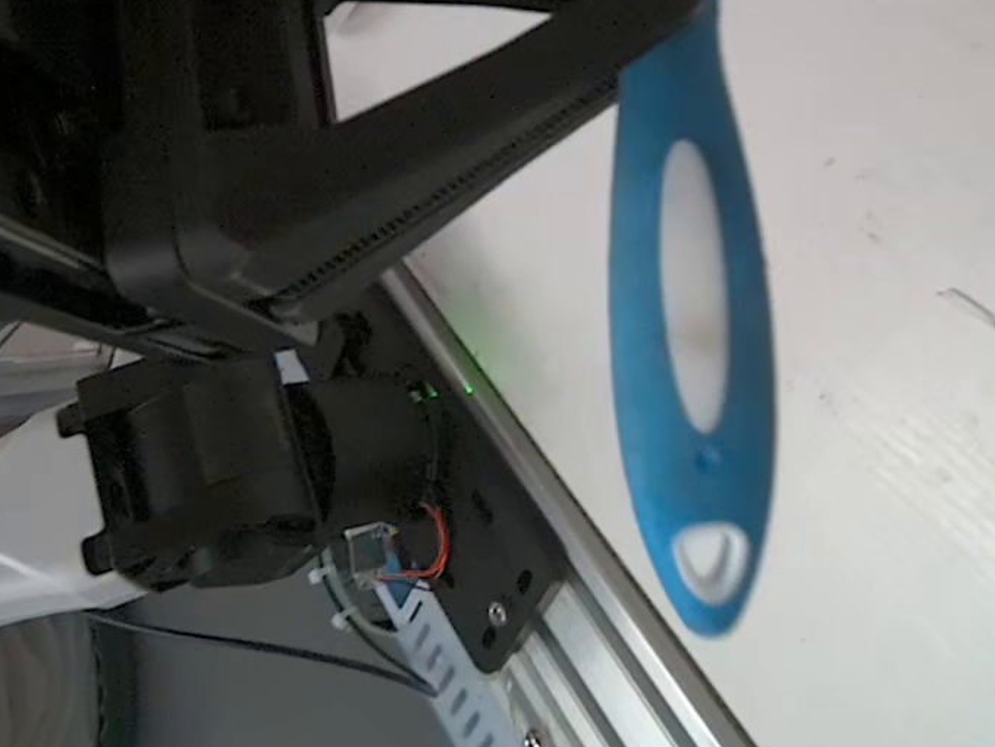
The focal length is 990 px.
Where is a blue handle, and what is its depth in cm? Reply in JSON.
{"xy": [700, 473], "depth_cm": 13.6}
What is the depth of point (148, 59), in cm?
12.5
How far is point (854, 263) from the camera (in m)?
0.31
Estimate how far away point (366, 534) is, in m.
0.45
